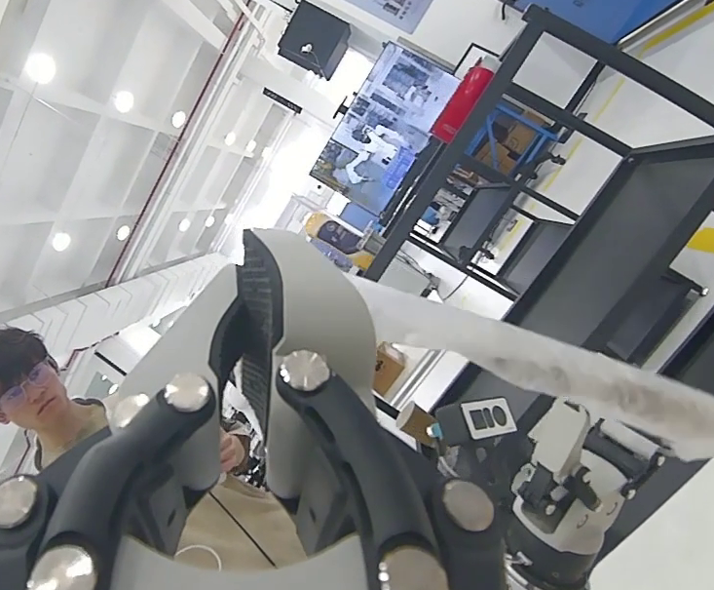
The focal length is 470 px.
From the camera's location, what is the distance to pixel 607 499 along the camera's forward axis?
0.359 m

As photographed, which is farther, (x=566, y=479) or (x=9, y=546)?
(x=566, y=479)

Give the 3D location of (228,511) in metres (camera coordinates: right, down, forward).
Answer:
(-0.246, 0.416, 0.906)

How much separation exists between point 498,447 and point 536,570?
0.294 ft

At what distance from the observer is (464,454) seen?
443 mm

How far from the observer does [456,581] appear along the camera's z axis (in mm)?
69

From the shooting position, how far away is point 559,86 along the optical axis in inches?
147.77

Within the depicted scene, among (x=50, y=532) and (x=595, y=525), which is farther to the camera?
(x=595, y=525)

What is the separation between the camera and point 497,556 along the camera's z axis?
73mm

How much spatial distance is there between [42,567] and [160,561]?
14 mm

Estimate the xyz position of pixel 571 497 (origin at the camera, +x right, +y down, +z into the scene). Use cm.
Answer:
(14.0, 13.6, 35.7)

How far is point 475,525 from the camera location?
0.074 metres

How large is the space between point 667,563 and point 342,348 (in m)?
0.748

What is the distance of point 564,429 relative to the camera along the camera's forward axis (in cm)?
35.6

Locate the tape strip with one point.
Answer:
(558, 370)

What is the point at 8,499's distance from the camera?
64 mm

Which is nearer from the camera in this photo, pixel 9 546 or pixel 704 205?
pixel 9 546

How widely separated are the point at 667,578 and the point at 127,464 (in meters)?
0.773
